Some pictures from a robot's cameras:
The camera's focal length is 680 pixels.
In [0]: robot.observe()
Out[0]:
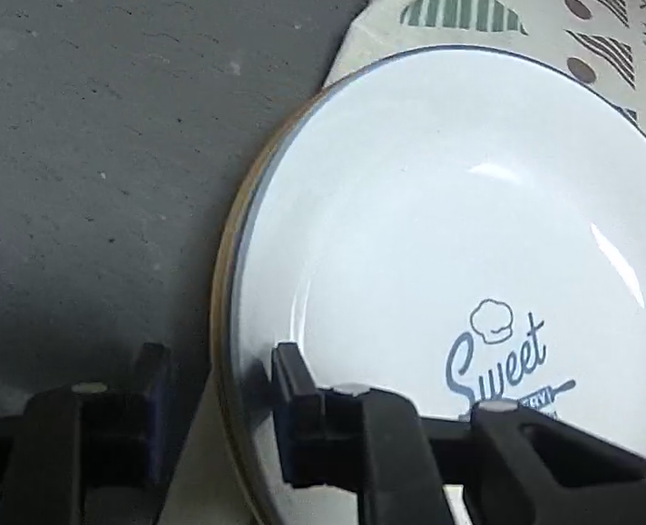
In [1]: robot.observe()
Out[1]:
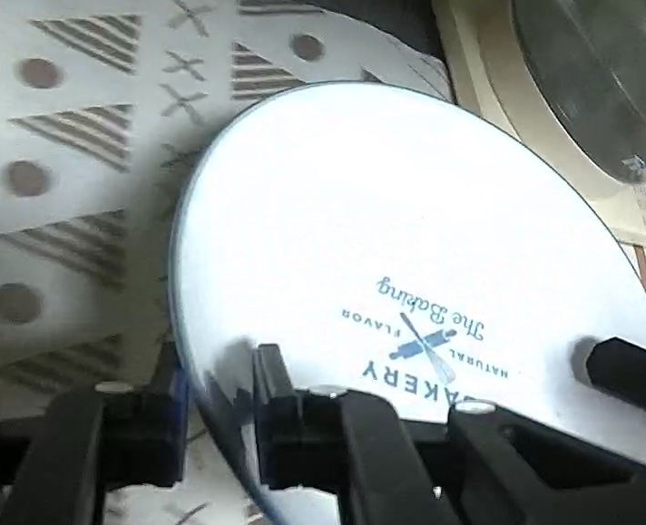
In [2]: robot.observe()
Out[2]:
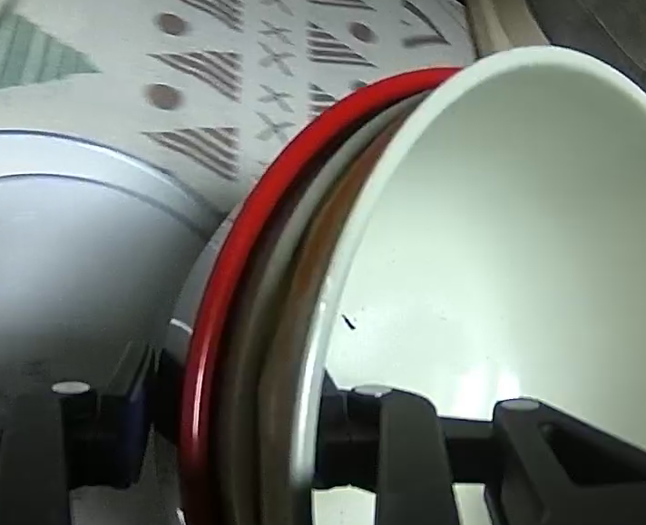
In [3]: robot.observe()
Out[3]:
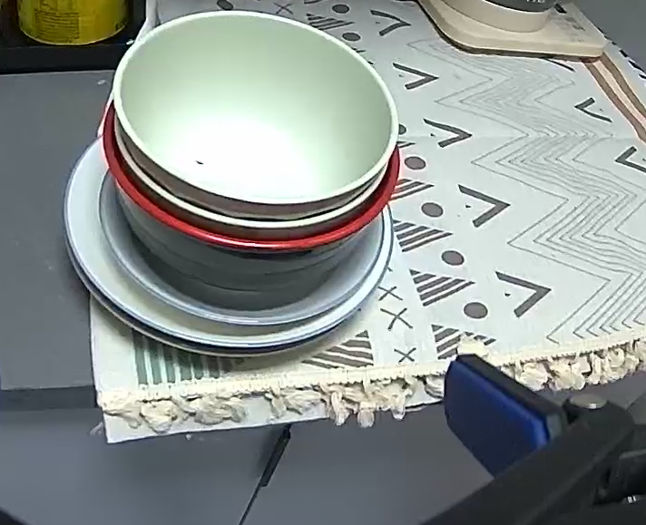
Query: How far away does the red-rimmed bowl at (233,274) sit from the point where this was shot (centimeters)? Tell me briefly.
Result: Looks like 34.2 cm.
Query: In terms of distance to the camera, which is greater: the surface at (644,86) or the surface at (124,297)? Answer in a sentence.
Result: The farther one is the surface at (644,86).
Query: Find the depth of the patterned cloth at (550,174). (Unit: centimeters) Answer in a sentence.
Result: The patterned cloth at (550,174) sits about 57.0 cm away.
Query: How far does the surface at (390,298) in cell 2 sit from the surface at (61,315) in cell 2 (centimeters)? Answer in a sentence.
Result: I get 12.3 cm.
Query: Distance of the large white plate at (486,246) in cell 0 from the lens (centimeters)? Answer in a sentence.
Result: Its depth is about 22.7 cm.
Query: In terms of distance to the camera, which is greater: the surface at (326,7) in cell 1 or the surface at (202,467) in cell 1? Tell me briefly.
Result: Probably the surface at (326,7) in cell 1.
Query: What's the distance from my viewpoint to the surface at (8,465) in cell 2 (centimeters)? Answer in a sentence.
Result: It's roughly 7.5 cm from the lens.
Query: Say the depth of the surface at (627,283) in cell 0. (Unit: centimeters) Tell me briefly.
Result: Estimated at 24.2 cm.
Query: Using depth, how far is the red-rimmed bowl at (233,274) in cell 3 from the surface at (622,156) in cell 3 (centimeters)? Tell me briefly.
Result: Around 44.9 cm, point to point.
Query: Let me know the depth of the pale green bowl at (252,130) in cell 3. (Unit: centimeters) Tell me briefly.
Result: 41.7 cm, roughly.
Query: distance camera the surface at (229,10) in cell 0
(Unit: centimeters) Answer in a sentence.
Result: Its depth is about 24.9 cm.
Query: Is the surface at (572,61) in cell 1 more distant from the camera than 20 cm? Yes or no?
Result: Yes.
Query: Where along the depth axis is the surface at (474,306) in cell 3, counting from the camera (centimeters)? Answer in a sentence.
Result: It's 46.1 cm away.
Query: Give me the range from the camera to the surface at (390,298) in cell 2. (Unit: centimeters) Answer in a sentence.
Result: It's roughly 19.5 cm from the lens.
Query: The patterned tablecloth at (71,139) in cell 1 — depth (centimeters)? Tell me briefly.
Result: About 23.5 cm from the camera.
